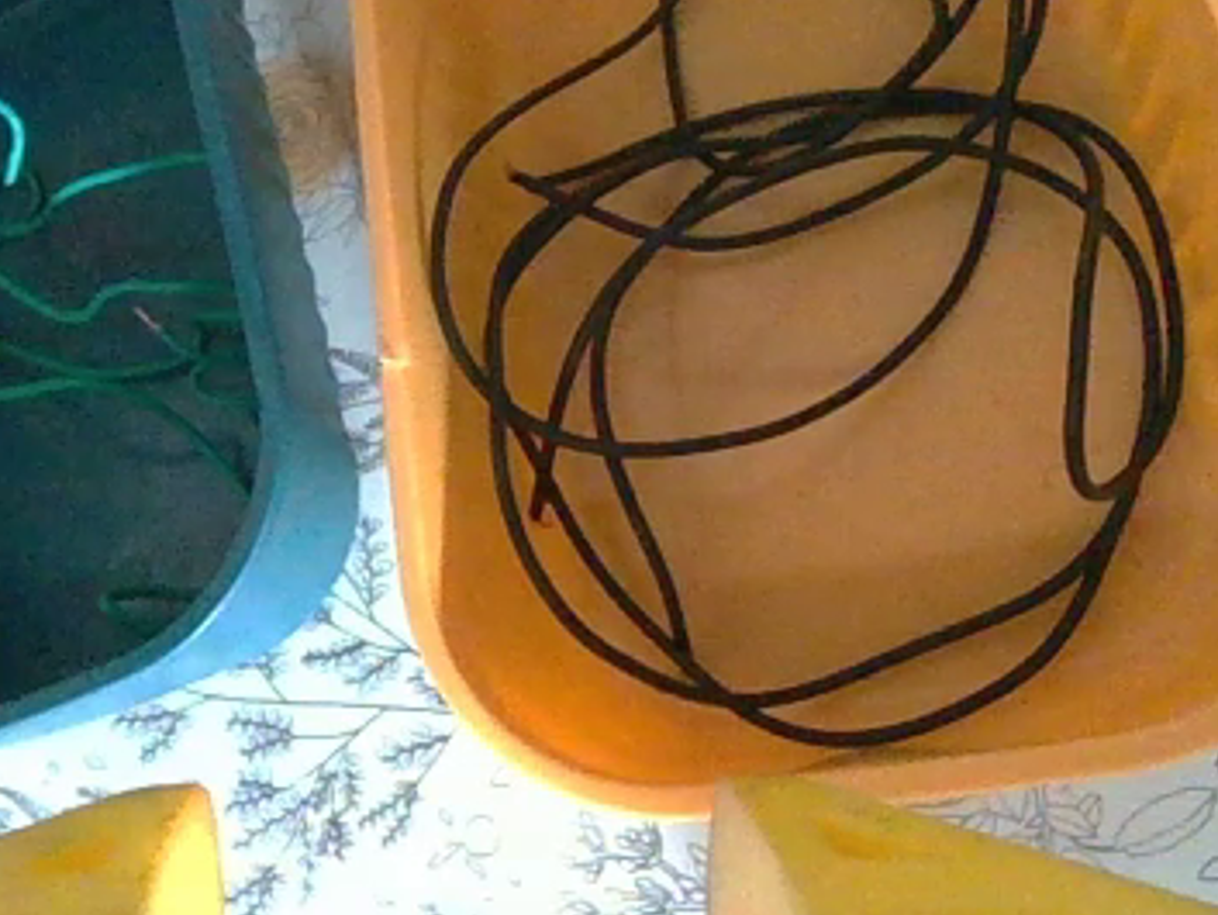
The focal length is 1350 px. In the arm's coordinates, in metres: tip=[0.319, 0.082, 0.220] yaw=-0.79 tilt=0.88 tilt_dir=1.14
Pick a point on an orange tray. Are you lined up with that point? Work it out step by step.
Orange tray: at (840, 540)
Going straight down, the gripper lands at: (864, 843)
Error right in the image ~ 0.003 m
Error up in the image ~ 0.060 m
Image right, in the arm's axes = (cos(yaw), sin(yaw)) = (cos(-0.79), sin(-0.79)) = (0.704, -0.710)
Image up, in the arm's axes = (-sin(yaw), cos(yaw)) = (0.710, 0.704)
Move = error right * image right + error up * image up = 0.003 * (0.704, -0.710) + 0.060 * (0.710, 0.704) = (0.045, 0.040) m
Goal = tip + move = (0.319, 0.082) + (0.045, 0.040) = (0.364, 0.122) m
Length of the move = sqrt(0.045**2 + 0.040**2) = 0.060 m
Lined up (within 0.02 m)? 0.060 >= 0.02, so no
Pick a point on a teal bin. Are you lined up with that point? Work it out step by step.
Teal bin: at (60, 557)
Going straight down, the gripper lands at: (864, 843)
Error right in the image ~ -0.200 m
Error up in the image ~ 0.076 m
Image right, in the arm's axes = (cos(yaw), sin(yaw)) = (cos(-0.79), sin(-0.79)) = (0.704, -0.710)
Image up, in the arm's axes = (-sin(yaw), cos(yaw)) = (0.710, 0.704)
Move = error right * image right + error up * image up = -0.200 * (0.704, -0.710) + 0.076 * (0.710, 0.704) = (-0.087, 0.196) m
Goal = tip + move = (0.319, 0.082) + (-0.087, 0.196) = (0.232, 0.278) m
Length of the move = sqrt((-0.087)**2 + 0.196**2) = 0.214 m
Lined up (within 0.02 m)? 0.214 >= 0.02, so no
